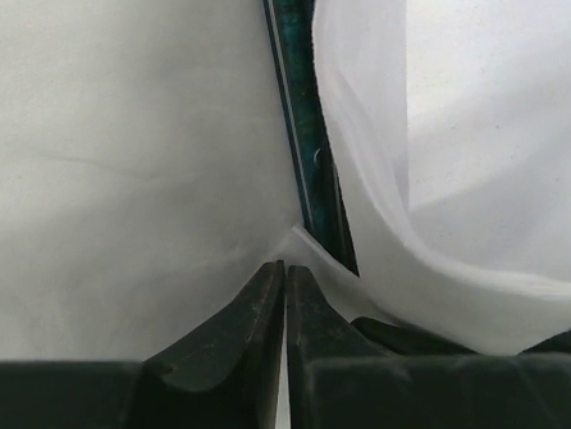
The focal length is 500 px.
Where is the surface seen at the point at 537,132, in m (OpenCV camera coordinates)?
(0.097, -0.031, 0.188)

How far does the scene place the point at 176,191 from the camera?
129 mm

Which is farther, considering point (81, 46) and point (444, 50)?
point (444, 50)

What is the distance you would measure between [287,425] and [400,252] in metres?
0.07

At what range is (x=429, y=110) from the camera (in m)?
0.16

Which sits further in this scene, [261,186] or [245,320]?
[261,186]

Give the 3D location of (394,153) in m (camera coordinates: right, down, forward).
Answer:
(0.035, -0.020, 0.159)

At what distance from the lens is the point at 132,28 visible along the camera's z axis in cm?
11.3

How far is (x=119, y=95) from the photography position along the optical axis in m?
0.12

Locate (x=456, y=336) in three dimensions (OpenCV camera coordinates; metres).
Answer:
(0.038, 0.027, 0.110)

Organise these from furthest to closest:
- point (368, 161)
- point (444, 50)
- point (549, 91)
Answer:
point (549, 91) → point (444, 50) → point (368, 161)

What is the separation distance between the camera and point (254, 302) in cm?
10.9

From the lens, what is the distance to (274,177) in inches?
5.54

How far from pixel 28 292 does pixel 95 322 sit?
0.059 ft

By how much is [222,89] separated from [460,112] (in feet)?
0.28

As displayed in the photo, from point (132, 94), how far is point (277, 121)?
0.125ft

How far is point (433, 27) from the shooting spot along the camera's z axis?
0.496 feet

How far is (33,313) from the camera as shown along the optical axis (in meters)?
0.12

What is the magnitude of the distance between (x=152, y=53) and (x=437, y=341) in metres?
0.09

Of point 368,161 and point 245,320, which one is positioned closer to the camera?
point 245,320

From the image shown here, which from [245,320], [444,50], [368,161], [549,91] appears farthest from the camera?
[549,91]

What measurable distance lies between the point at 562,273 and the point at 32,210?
0.22 meters

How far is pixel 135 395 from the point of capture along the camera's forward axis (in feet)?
0.11
